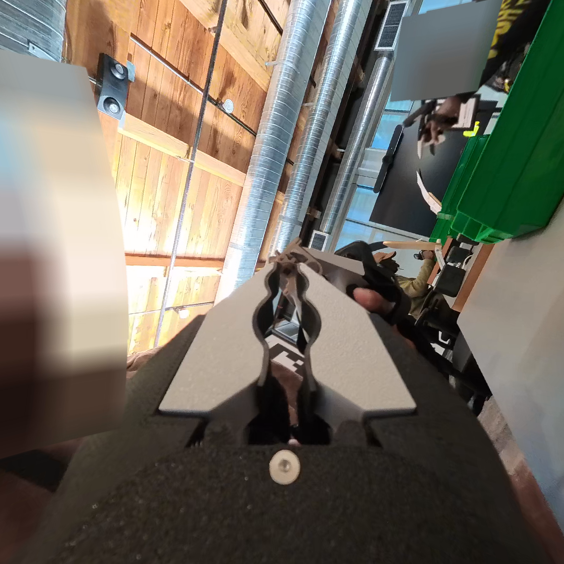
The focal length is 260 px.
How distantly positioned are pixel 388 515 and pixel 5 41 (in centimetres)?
195.4

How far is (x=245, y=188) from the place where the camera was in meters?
3.221

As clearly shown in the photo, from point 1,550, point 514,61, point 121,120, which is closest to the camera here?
point 1,550

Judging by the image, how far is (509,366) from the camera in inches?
9.41

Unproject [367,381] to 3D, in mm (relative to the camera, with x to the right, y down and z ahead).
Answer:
(24, 28, 69)

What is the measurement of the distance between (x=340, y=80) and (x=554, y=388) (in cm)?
435.3

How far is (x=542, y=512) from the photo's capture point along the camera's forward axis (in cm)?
13.7

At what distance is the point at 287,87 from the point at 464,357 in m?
3.172

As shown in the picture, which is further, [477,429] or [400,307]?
[400,307]

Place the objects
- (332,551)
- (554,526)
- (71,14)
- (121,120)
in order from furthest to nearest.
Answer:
(121,120)
(71,14)
(554,526)
(332,551)

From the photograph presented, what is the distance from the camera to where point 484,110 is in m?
2.765

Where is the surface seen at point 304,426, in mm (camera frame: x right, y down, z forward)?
(13, 86, 149)

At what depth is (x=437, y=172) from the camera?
340.0 cm

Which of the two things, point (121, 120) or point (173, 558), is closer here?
point (173, 558)

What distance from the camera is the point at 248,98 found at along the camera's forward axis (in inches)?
129.50

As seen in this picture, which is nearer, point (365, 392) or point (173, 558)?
point (173, 558)

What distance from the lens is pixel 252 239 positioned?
3371mm

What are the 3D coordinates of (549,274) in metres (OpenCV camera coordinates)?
(0.268, -0.007, 0.249)

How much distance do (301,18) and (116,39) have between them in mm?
2058

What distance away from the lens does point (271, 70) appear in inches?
123.16

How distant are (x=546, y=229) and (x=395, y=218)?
3.717m

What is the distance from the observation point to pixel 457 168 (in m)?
0.942

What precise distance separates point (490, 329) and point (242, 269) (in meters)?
3.178
